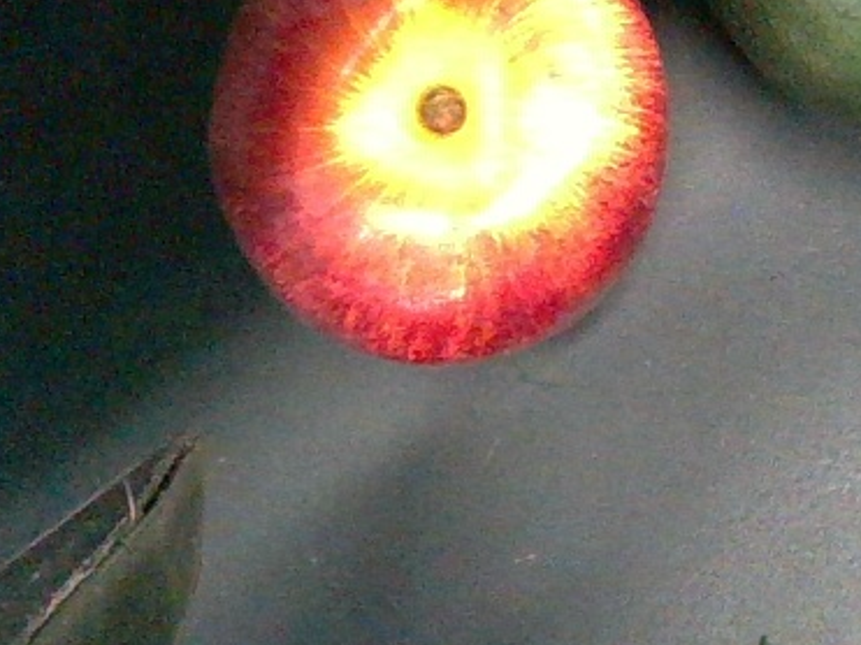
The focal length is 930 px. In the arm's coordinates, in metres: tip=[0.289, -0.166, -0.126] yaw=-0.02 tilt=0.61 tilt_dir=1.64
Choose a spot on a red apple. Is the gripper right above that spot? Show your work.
Red apple: at (439, 124)
Where the gripper would land: (570, 407)
Gap right in the image ≈ -0.019 m
Gap up in the image ≈ 0.045 m
Image right, in the arm's axes = (cos(yaw), sin(yaw)) = (cos(-0.02), sin(-0.02)) = (1.000, -0.020)
Image up, in the arm's axes = (-sin(yaw), cos(yaw)) = (0.020, 1.000)
Move = gap right · image right + gap up · image up = -0.019 · (1.000, -0.020) + 0.045 · (0.020, 1.000) = (-0.018, 0.045) m
New position = tip + move = (0.289, -0.166) + (-0.018, 0.045) = (0.271, -0.121) m
Distance to move = √((-0.018)² + 0.045²) = 0.048 m
Lined up (within 0.02 m)? 0.048 ≥ 0.02, so no
